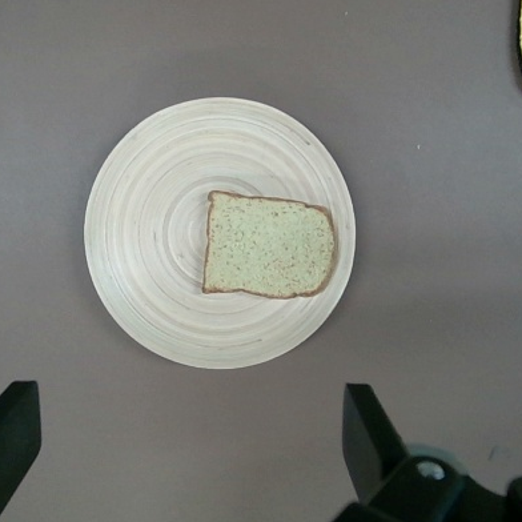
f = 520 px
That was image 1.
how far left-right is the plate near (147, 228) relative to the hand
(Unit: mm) Left by 79 millimeters.
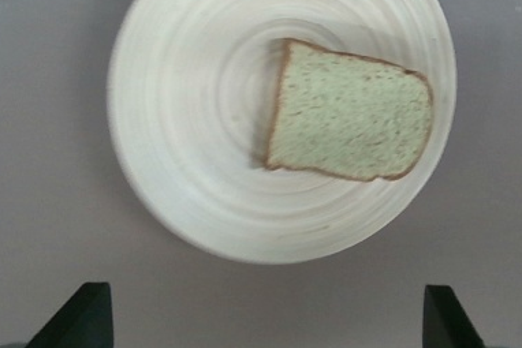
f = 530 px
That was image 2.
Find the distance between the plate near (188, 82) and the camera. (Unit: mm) 445 millimeters.
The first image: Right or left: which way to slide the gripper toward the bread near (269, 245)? Right.
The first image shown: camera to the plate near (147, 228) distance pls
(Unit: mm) 599 millimeters.
